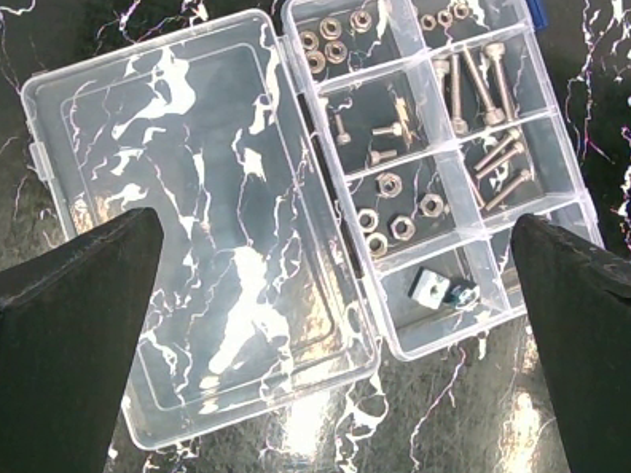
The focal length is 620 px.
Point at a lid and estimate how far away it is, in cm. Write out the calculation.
Location: (180, 123)
Opposite edges: (138, 46), (259, 411)
Size in the image = √((259 − 138)² + (411 − 46)²) = 385 px
Actual size ≈ 21.1 cm
Distance = focal length × actual size / size in the image = 620 × 21.1 / 385 = 34.0 cm
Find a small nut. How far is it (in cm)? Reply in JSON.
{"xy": [330, 27], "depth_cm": 36.2}
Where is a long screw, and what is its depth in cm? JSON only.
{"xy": [493, 115], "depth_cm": 36.9}
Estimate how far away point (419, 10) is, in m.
0.374
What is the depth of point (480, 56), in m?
0.379
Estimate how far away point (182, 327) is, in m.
0.335
